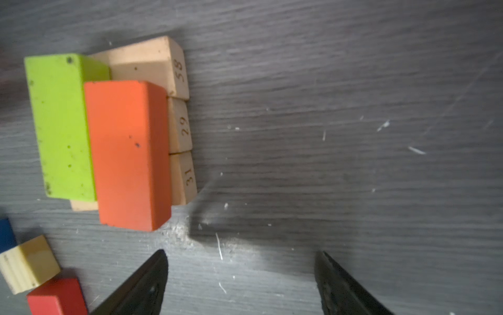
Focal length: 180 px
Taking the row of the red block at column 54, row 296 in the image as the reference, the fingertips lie above it.
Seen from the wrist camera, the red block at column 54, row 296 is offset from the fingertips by 5 inches left.
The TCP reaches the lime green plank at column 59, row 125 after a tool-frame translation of 3 inches left, 3 inches up and 1 inch forward.
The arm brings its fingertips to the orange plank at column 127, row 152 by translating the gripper 2 inches left, 2 inches up and 0 inches forward.
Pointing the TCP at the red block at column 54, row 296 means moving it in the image down.
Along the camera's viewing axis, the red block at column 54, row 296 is 5 inches out.
